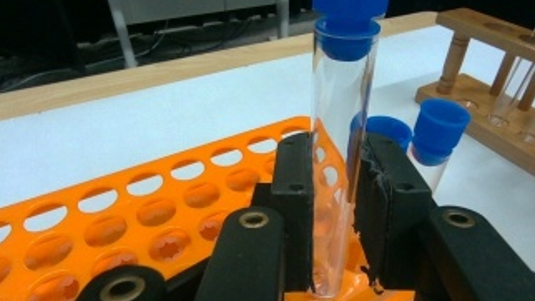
Input: Tell me the width of the blue cap @ (444, 115) in the real world. In millimeters, please. Roughly is fine. Number only.
Output: 15
Input: What is the longest measurement of the blue cap @ (444, 115)? In millimeters, please. Roughly is fine. Number only.
Output: 22
